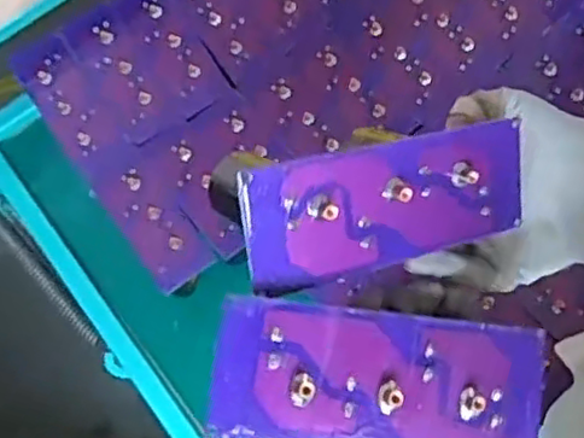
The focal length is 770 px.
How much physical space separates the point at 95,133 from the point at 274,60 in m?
0.179

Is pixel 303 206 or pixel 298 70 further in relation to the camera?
pixel 298 70

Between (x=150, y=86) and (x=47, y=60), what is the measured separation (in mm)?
99

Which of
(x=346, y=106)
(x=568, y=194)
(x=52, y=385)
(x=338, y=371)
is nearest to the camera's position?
(x=338, y=371)

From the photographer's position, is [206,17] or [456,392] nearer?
[456,392]

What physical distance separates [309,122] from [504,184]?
388 mm

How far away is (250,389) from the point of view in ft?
0.957

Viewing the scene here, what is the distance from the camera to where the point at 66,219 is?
2.579 feet

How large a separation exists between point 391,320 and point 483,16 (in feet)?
1.663

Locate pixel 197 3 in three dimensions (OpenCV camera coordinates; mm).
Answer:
(-89, -209, 764)

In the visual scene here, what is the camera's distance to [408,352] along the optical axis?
306 millimetres

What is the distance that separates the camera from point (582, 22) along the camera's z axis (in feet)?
2.342

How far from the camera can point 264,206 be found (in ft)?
0.993

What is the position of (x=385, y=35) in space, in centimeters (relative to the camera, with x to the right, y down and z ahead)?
(9.1, -17.7, 73.9)

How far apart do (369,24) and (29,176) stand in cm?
37.4

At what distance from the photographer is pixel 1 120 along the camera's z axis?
81.2cm

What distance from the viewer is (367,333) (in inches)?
11.99

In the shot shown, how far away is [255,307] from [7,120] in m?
0.594

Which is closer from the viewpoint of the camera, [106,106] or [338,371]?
[338,371]

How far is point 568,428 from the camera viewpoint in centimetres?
48.6

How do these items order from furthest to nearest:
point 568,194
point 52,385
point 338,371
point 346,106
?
1. point 52,385
2. point 346,106
3. point 568,194
4. point 338,371

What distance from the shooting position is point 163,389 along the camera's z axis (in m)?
0.700

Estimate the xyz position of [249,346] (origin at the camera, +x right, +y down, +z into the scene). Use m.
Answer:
(-0.016, 0.049, 0.295)
